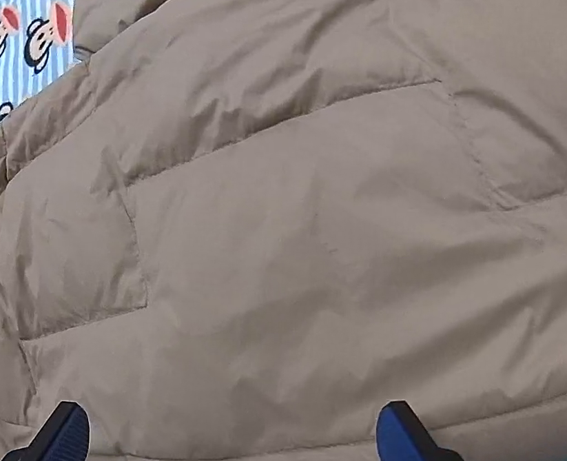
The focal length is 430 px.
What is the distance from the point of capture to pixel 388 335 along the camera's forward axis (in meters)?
0.140

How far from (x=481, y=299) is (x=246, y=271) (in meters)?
0.086

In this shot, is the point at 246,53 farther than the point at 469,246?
Yes

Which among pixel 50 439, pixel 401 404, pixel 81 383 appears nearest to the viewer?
pixel 50 439

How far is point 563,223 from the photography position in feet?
0.440

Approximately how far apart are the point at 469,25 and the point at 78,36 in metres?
0.243

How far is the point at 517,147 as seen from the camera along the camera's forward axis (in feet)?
0.463

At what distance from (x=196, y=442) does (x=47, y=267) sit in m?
0.119

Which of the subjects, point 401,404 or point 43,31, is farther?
point 43,31

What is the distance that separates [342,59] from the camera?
161 millimetres

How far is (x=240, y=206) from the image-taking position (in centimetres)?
16.0

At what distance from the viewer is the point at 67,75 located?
0.746ft

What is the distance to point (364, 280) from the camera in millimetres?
143

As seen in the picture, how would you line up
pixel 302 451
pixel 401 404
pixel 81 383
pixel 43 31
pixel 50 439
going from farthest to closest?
pixel 43 31
pixel 81 383
pixel 302 451
pixel 401 404
pixel 50 439

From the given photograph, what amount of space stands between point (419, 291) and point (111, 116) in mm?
162

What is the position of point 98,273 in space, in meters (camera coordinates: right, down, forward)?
(-0.085, 0.019, 0.181)

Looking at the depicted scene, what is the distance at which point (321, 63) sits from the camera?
162 millimetres

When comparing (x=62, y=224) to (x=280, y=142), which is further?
(x=62, y=224)

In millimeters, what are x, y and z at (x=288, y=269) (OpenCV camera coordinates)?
(2, 14, 150)

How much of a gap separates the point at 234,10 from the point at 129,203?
0.333 feet

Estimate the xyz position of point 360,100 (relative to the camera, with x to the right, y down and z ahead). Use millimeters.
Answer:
(30, -50, 157)

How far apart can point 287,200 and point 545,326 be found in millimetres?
108

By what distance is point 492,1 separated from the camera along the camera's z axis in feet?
0.507
